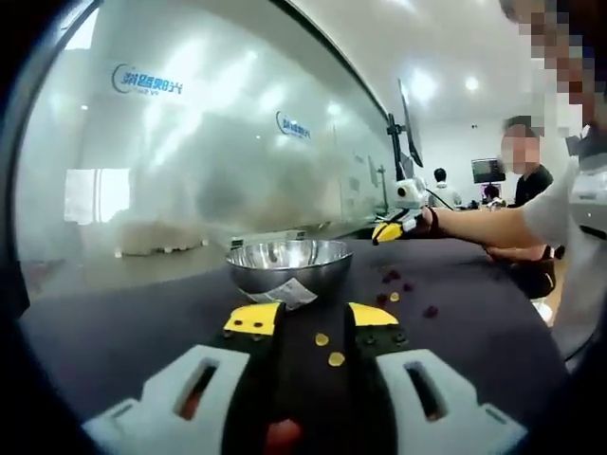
Say the depth of pixel (340, 130). Answer in centimetres.
131.0 cm

How far apart, point to point, are pixel (163, 305) and pixel (422, 201)? Answer in centimetres.
58.1 cm

Compute the depth of pixel (154, 123) in camera coordinates. Answer in centimetres.
36.7 cm

I need the actual distance from pixel (340, 130) to pixel (298, 150), not the on-screen one. Answer in centimetres.
56.9 cm

From the camera, how far is pixel (163, 305)? Answer in centimetres.
26.5 cm

For this image, determine the depth of pixel (298, 150). Answer in centimetres.
90.8 cm

Which one is more in the foreground, pixel (422, 201) or pixel (341, 195)?
pixel (422, 201)

